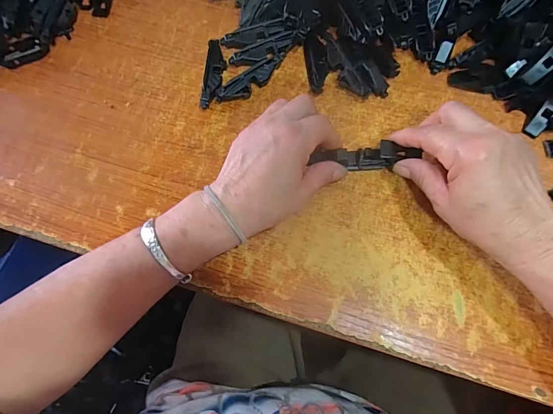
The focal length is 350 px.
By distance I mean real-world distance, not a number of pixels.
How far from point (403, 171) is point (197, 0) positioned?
1.046 ft

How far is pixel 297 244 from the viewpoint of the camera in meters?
0.311

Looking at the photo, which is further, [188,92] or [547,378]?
[188,92]

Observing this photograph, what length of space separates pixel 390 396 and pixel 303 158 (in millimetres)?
357

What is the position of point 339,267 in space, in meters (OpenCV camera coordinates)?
(0.055, 0.053, 0.302)

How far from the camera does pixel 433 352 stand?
0.911ft

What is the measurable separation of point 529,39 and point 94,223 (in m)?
0.454

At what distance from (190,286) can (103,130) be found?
0.625ft

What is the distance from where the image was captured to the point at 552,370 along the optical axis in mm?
271

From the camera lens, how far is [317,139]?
27.9 cm

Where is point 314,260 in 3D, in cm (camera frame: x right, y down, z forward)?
(3.4, 4.7, 30.6)

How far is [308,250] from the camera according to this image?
0.309m

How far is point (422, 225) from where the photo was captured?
312mm

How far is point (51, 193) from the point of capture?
0.331 m

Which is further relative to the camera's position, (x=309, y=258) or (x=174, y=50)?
(x=174, y=50)

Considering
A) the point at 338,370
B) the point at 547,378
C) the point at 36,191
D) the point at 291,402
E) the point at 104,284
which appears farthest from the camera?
the point at 338,370

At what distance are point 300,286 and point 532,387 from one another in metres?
0.194

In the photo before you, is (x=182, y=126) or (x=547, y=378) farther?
(x=182, y=126)

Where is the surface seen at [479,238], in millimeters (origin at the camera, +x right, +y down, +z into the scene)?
(145, 23, 246)

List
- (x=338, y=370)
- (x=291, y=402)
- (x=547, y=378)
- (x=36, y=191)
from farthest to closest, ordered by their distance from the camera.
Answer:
(x=338, y=370) → (x=291, y=402) → (x=36, y=191) → (x=547, y=378)

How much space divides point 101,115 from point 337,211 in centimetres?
26.4

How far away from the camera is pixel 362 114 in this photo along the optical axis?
1.158 ft

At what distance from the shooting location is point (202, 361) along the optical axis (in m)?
0.404
